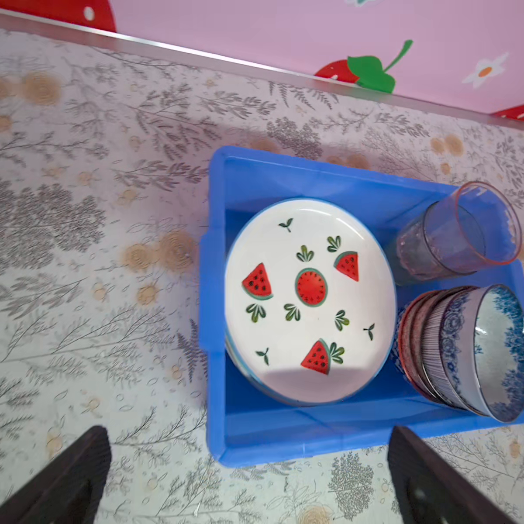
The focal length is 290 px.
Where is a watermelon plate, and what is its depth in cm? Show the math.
Pixel: (310, 302)
Edge pixels: (311, 269), (311, 305)
Size in pixels = 305 - 269 = 36 px
Real size ≈ 3.8 cm
Depth = focal length · real size / size in pixels = 290 · 3.8 / 36 = 30.6 cm
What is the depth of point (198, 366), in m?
0.313
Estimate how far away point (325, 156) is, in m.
0.420
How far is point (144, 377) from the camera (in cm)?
29.6
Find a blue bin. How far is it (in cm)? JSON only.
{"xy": [297, 437], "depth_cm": 23.6}
